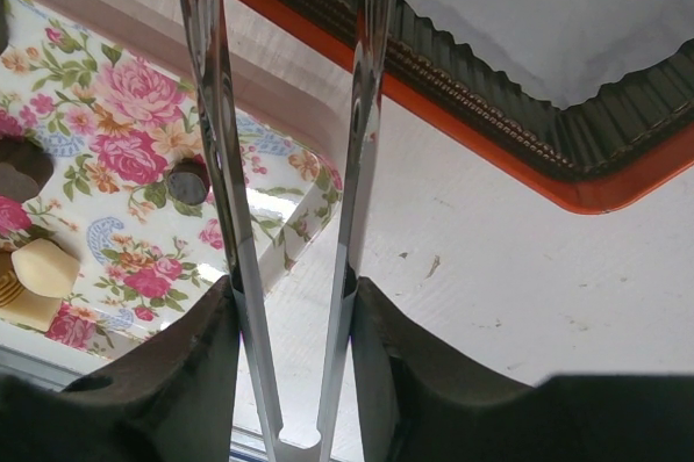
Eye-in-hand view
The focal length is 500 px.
To keep clear of the brown ridged insert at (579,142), which way should the gripper head, right or left, from the camera's view?
=> Left.
Would it be wrong to say the gripper is to the left of the brown ridged insert in the wrist camera image?
=> No.
